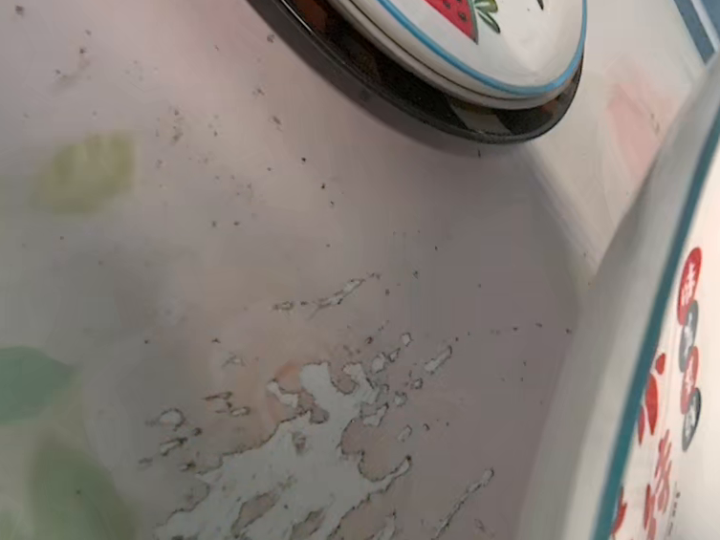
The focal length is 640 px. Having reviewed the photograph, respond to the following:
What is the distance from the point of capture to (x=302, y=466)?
0.190m

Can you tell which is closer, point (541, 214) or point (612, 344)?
point (612, 344)

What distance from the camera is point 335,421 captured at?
0.660 feet

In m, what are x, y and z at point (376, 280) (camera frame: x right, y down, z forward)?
(0.007, 0.005, 0.228)

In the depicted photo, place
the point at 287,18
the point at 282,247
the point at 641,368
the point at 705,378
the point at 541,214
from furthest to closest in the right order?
the point at 541,214, the point at 287,18, the point at 282,247, the point at 705,378, the point at 641,368

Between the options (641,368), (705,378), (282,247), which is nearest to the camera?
(641,368)

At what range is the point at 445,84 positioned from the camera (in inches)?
8.85

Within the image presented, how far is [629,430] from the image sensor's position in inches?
2.64

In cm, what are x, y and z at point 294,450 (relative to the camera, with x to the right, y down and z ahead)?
(-1.8, 5.0, 19.0)

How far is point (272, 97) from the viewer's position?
0.224m

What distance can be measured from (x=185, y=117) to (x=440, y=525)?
0.143 m

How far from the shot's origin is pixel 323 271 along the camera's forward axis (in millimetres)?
216

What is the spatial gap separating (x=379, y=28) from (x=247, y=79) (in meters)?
0.044

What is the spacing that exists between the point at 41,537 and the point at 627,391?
5.30 inches

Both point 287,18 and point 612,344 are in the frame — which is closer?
point 612,344

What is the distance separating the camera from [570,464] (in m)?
0.066

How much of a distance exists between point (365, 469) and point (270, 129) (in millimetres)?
105

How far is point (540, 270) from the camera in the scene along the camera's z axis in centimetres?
28.8

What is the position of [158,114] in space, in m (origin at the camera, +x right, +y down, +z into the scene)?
(-0.053, -0.039, 0.198)

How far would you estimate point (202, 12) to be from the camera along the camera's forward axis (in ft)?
0.712

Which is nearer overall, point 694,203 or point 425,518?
point 694,203

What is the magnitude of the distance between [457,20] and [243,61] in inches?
3.14
